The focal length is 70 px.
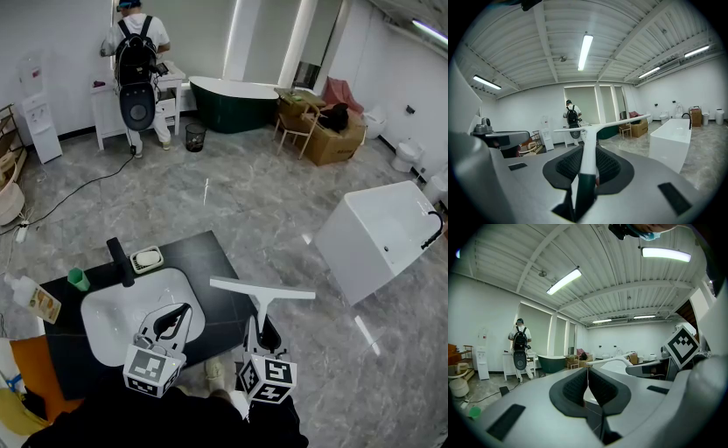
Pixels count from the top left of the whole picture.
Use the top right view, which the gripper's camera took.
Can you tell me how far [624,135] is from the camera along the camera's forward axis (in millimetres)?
2775

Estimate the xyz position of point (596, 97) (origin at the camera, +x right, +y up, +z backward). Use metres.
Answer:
(0.335, 0.876, -3.551)

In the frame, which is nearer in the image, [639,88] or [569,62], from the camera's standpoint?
[569,62]

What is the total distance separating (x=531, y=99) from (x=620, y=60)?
4.25m

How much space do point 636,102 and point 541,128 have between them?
577.4cm

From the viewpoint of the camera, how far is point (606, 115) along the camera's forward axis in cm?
367.9

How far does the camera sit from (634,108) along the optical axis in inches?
161.83

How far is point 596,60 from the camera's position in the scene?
2.07m

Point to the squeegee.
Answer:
[589,142]

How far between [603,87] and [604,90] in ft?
0.57

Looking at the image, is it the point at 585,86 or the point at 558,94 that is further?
the point at 585,86

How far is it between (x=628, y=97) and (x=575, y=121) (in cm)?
376.5

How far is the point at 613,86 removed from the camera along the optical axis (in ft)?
12.42

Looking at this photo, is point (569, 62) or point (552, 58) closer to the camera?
point (552, 58)

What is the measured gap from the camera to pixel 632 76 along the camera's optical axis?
2990mm

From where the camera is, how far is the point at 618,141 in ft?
7.55

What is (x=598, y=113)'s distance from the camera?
3590 mm

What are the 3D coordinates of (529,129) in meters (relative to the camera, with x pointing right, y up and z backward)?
(-2.846, -0.767, -2.411)
